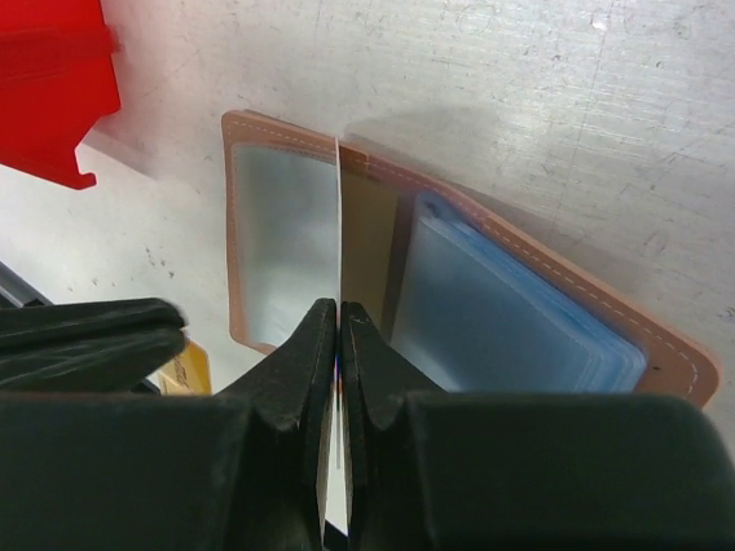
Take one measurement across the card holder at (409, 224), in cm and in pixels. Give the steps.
True size ≈ 16.3 cm
Edge pixels: (227, 222), (720, 377)
Apparent size = √((720 − 227)² + (377 − 222)²) = 517 px
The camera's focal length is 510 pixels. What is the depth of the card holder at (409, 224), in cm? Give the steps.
Depth = focal length × true size / apparent size = 510 × 16.3 / 517 = 16.1 cm
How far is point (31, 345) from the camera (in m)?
0.12
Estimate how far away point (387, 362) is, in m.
0.10
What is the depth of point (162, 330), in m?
0.13
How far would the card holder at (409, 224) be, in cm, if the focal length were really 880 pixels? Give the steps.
Depth = focal length × true size / apparent size = 880 × 16.3 / 517 = 27.7 cm
